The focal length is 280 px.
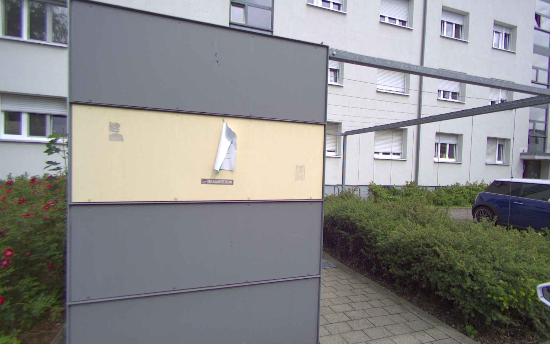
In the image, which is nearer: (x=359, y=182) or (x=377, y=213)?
(x=377, y=213)

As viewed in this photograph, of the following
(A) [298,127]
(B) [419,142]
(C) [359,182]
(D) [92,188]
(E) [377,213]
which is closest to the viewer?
(D) [92,188]

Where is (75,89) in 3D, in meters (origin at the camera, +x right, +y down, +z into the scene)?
(-1.10, -0.44, 1.53)

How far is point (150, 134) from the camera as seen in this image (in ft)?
5.37

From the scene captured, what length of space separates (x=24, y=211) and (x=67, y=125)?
4.72ft

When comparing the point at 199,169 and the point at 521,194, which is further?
the point at 521,194

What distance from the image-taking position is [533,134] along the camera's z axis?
53.7 feet

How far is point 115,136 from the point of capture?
1.61m

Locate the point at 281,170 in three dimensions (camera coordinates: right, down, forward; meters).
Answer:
(0.03, -0.02, 2.02)

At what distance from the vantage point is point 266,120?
1967 mm

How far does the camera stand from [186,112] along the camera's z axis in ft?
5.57

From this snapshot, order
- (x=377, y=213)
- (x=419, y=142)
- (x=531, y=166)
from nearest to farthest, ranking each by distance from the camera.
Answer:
(x=377, y=213) → (x=419, y=142) → (x=531, y=166)

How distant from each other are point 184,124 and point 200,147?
6.5 inches

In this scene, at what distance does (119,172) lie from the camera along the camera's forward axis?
1627 millimetres

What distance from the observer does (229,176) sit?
1.84 m

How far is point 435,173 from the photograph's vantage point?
13.4 m

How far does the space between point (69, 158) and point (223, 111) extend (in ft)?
2.91

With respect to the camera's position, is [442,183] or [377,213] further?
[442,183]

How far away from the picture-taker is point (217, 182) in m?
1.83

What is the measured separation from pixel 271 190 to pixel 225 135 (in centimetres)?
54

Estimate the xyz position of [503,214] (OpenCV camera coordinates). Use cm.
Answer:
(595, 102, 741)

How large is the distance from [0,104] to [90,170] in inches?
386

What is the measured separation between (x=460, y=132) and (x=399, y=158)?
3.90 meters
